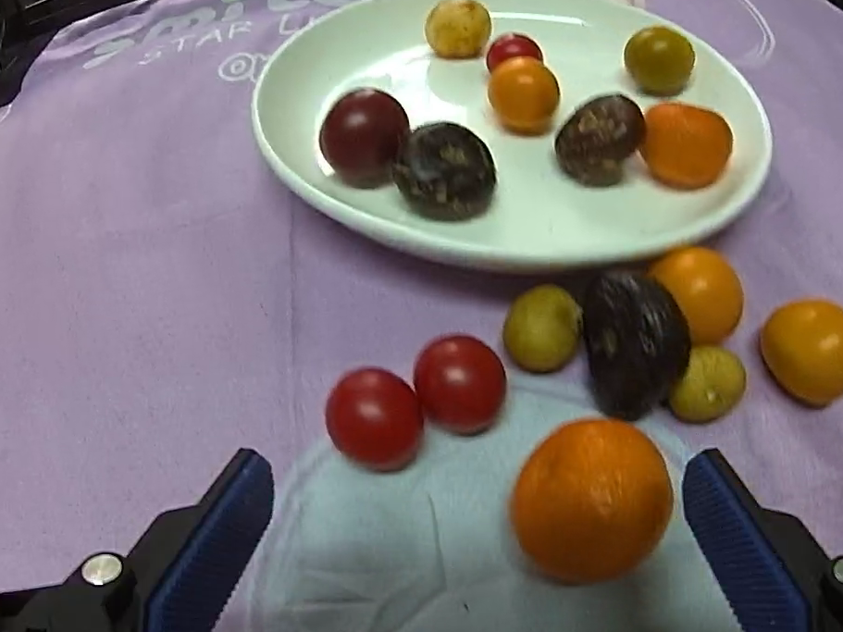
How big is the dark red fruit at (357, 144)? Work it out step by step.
Real span ≈ 3.9 cm
Edge pixels: (342, 177), (383, 92)
Apparent span = √((383 - 342)² + (177 - 92)²) = 94 px
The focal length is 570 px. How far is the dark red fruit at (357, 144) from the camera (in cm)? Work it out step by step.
Depth = focal length × real span / apparent span = 570 × 3.9 / 94 = 23.6 cm
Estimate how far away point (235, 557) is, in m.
0.09
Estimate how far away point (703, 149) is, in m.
0.23
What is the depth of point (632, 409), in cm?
17.3
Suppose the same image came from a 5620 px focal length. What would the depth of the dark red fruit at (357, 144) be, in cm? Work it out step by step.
Depth = focal length × real span / apparent span = 5620 × 3.9 / 94 = 233.2 cm
